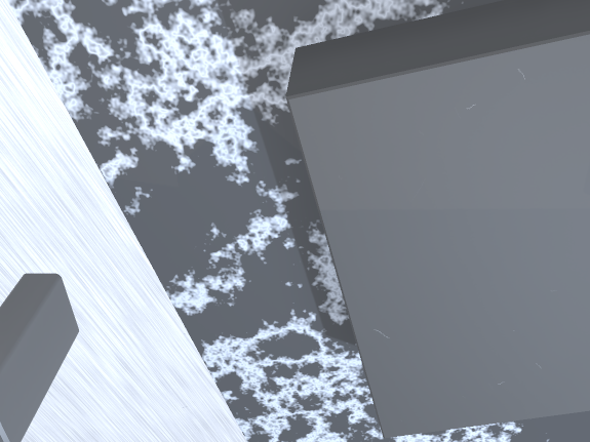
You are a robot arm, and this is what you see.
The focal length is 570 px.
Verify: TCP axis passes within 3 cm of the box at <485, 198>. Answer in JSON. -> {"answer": false}
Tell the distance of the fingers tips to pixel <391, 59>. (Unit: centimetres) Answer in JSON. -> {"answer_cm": 9.6}
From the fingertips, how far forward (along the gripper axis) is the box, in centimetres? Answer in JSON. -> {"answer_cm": 7.9}
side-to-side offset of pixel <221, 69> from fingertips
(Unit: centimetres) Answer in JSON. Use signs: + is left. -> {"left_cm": 4.4}
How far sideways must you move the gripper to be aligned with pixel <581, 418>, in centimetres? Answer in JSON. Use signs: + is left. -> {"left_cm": -14.4}
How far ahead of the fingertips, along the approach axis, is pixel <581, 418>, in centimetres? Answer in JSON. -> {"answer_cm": 13.0}
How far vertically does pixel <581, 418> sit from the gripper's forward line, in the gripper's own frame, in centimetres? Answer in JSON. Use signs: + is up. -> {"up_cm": -20.5}
